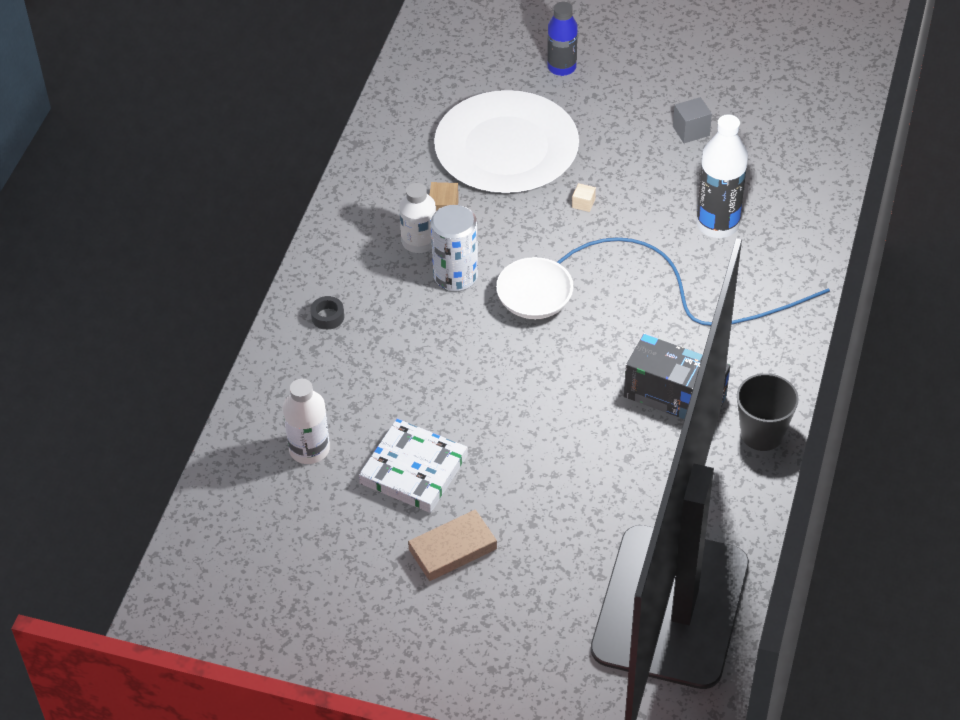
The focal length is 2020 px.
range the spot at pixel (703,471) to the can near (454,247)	0.64 m
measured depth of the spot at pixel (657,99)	3.21 m
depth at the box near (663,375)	2.76 m
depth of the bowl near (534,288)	2.96 m
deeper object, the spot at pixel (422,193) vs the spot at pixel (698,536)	The spot at pixel (422,193)
